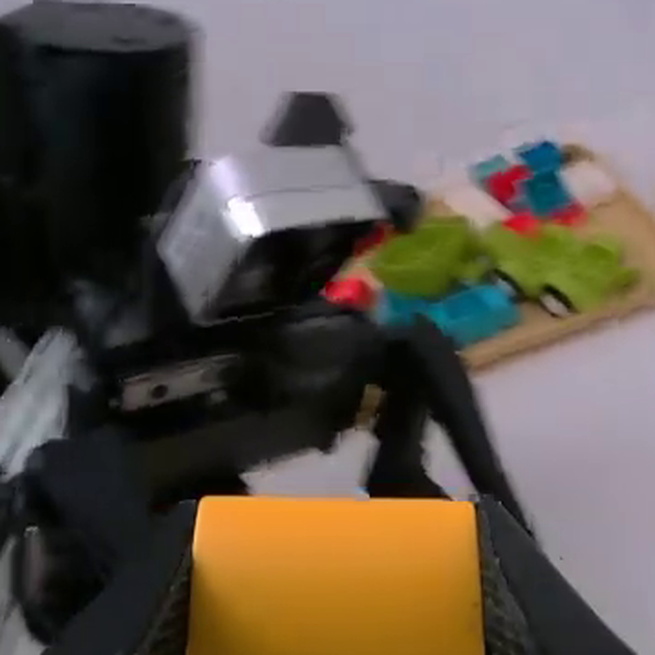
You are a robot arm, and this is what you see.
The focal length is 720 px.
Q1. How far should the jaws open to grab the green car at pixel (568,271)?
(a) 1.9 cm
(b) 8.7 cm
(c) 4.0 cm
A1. b

